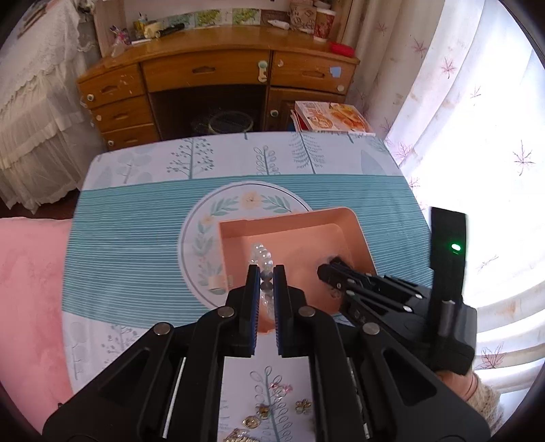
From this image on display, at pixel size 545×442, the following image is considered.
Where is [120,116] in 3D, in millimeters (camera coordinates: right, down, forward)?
(-665, -442, 699)

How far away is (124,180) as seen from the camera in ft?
1.02

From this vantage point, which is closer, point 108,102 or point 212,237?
point 212,237

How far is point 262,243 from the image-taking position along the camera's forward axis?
0.908 ft

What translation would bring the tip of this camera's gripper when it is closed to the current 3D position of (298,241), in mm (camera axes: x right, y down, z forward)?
(43, 3, 153)

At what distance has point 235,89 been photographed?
73.6 cm

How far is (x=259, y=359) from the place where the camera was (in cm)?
20.4

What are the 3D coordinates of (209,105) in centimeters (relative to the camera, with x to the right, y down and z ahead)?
(-24.9, -46.7, 79.2)

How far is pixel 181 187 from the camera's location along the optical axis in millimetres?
313

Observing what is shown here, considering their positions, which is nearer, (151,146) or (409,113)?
(151,146)

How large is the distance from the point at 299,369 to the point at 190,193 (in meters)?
0.29

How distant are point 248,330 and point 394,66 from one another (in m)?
0.82

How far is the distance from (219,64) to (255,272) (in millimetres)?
775

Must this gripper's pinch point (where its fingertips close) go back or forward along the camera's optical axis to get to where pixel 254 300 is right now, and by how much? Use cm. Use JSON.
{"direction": "back", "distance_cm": 4.2}

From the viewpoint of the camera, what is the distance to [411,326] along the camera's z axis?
93 mm

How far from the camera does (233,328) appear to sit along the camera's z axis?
0.240 feet

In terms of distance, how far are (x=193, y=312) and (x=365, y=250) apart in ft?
0.75

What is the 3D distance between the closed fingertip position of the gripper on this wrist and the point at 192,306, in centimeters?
15.7

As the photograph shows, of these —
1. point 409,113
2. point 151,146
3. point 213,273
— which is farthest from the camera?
point 409,113

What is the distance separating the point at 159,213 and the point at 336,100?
0.83m

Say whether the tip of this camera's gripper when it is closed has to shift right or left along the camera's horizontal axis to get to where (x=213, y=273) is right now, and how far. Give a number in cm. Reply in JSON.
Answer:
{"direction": "left", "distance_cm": 6.8}

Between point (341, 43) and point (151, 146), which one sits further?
point (341, 43)

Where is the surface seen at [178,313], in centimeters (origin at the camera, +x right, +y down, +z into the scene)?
(-11.0, 12.5, 22.2)

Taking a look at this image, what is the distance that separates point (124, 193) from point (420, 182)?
70.3 cm

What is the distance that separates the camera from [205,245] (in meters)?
0.27

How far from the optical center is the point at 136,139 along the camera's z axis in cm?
83.8

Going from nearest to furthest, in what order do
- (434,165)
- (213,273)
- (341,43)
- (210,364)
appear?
(210,364)
(213,273)
(434,165)
(341,43)
